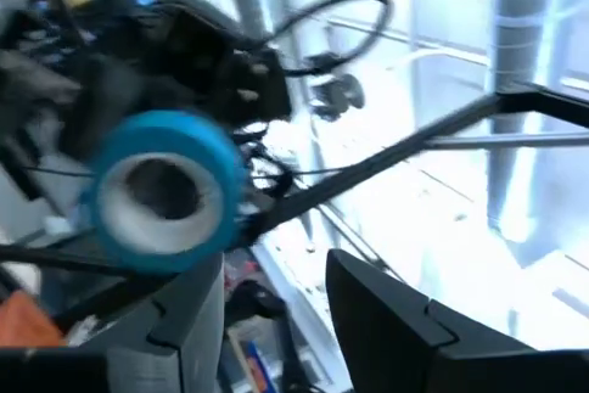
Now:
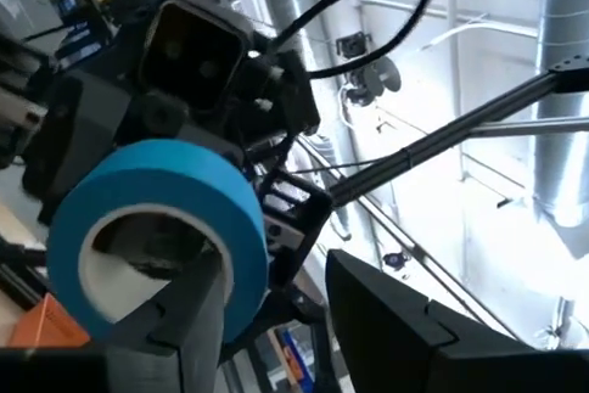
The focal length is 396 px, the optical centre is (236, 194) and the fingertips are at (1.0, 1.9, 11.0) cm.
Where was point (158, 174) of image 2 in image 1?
[172, 133]
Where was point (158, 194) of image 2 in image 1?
[172, 146]
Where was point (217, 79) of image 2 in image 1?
[211, 70]
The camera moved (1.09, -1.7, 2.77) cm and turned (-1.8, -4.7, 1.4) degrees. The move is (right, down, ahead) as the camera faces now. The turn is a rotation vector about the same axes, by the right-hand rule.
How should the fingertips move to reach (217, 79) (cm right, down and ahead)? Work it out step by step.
Match in image 1: (211, 70)
Lens distortion: small
Corrected for the turn = (211, 70) rotated by (1.8, 4.7, -1.4) degrees = (240, 57)
Disparity in x = 240 - 217 = 23 px
Pixels from centre = 240 - 236 = 4 px
Depth = (focal length * move right - pixels from centre * move ahead) / disparity = (396 * 1.09 - 4 * 2.77) / 23 = (431.64 - 11.08) / 23 = 420.56 / 23 = 18.3 cm
Right of the camera = (x - centre x) * depth / focal length = (217 - 236) * 18.3 / 396 = -0.9 cm
Down from the camera = (y - centre y) * depth / focal length = (79 - 194) * 18.3 / 396 = -5.3 cm
From the fingertips = (right, down, depth) - fingertips = (-0.9, -5.3, 18.3) - (1.0, 1.9, 11.0) = (-1.9, -7.2, 7.3) cm
Between the fingers? no
